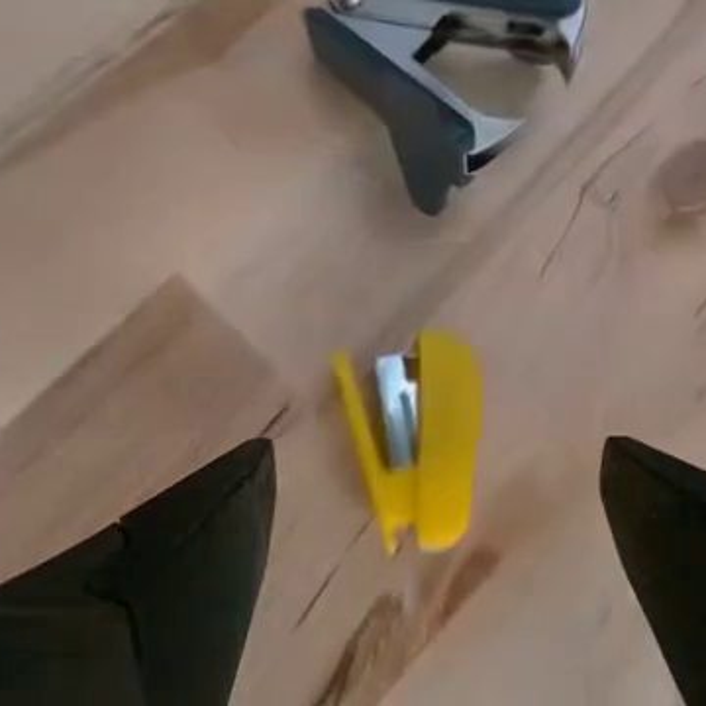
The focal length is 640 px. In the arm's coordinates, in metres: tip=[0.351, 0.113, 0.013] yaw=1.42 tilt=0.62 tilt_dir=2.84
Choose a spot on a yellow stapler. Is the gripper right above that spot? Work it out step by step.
Yellow stapler: pixel (416, 442)
Where the gripper would land: (445, 464)
Error right in the picture ≈ -0.006 m
Error up in the picture ≈ 0.003 m
Picture right, in the arm's axes = (cos(yaw), sin(yaw)) = (cos(1.42), sin(1.42)) = (0.150, 0.989)
Picture up, in the arm's axes = (-sin(yaw), cos(yaw)) = (-0.989, 0.150)
Move = error right × picture right + error up × picture up = -0.006 × (0.150, 0.989) + 0.003 × (-0.989, 0.150) = (-0.004, -0.005) m
Target = tip + move = (0.351, 0.113) + (-0.004, -0.005) = (0.347, 0.108) m
Distance to move = √((-0.004)² + (-0.005)²) = 0.006 m
Lined up (within 0.02 m)? 0.006 < 0.02, so yes
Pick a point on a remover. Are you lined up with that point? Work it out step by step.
Remover: pixel (418, 126)
Where the gripper would land: (445, 464)
Error right in the picture ≈ -0.006 m
Error up in the picture ≈ 0.064 m
Picture right, in the arm's axes = (cos(yaw), sin(yaw)) = (cos(1.42), sin(1.42)) = (0.150, 0.989)
Picture up, in the arm's axes = (-sin(yaw), cos(yaw)) = (-0.989, 0.150)
Move = error right × picture right + error up × picture up = -0.006 × (0.150, 0.989) + 0.064 × (-0.989, 0.150) = (-0.064, 0.004) m
Target = tip + move = (0.351, 0.113) + (-0.064, 0.004) = (0.287, 0.117) m
Distance to move = √((-0.064)² + 0.004²) = 0.064 m
Lined up (within 0.02 m)? 0.064 ≥ 0.02, so no
